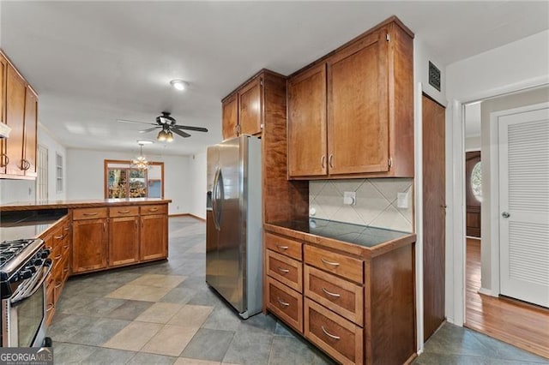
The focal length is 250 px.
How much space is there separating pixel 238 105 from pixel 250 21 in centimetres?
119

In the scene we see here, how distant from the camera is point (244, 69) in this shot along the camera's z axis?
93.4 inches

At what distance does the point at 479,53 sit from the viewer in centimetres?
201

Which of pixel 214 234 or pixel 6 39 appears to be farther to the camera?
pixel 214 234

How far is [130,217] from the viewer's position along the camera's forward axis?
12.1 feet

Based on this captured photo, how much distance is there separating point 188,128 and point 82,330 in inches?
101

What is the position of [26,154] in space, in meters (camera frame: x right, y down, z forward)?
(-2.46, -0.28, 2.45)

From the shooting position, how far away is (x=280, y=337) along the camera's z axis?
2.03 metres

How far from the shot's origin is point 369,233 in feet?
6.15

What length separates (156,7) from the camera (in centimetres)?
151

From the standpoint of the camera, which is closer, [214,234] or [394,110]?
[394,110]

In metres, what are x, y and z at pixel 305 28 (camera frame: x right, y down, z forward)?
(0.22, -1.08, 1.74)

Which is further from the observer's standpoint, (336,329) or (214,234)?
(214,234)

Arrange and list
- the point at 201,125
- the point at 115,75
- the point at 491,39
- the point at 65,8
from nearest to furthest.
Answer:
the point at 65,8
the point at 491,39
the point at 115,75
the point at 201,125

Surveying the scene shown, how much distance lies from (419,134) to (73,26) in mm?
2533

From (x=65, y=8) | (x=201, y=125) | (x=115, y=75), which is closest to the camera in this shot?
(x=65, y=8)

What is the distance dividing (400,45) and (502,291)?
288cm

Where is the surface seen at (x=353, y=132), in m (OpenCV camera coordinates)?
(0.59, -0.38, 1.85)

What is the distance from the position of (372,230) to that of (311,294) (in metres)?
0.69

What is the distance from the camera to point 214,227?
278cm

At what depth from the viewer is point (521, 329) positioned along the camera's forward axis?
2.11 meters

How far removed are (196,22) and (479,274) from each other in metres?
4.35

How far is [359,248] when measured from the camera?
1456mm
